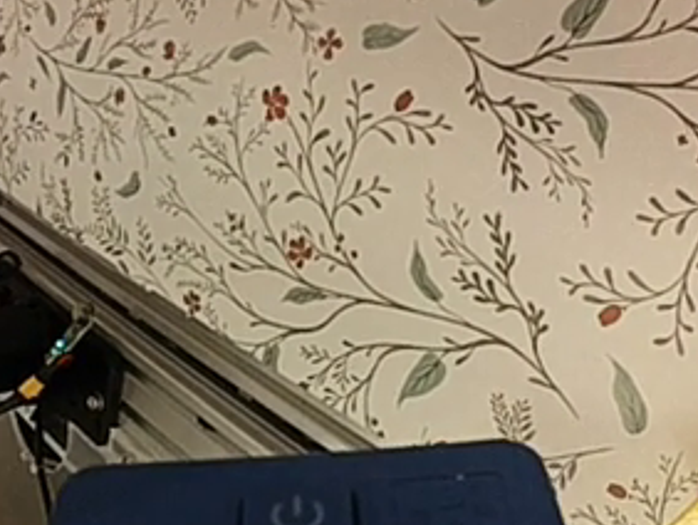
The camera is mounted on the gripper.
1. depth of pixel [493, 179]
roughly 34.8 cm
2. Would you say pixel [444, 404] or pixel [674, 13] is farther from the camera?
pixel [444, 404]
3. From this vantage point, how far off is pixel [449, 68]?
roughly 35.9 cm
